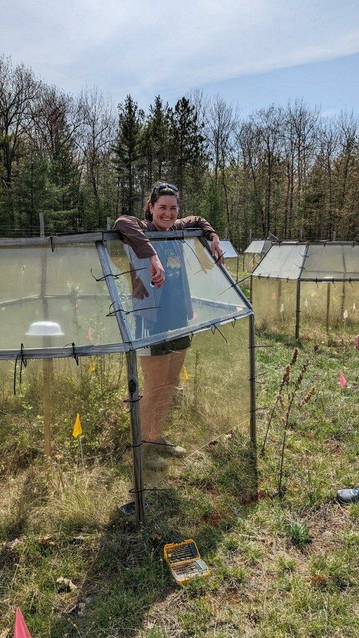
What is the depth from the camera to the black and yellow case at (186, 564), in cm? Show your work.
Edges: (169, 543), (187, 582)
Real span across the line of sight: about 25.7 cm
Apparent span = sqrt((187 - 169)^2 + (582 - 543)^2) = 43 px
Focal length: about 430 px
Distance from the camera = focal length * real span / apparent span = 430 * 25.7 / 43 = 257.0 cm
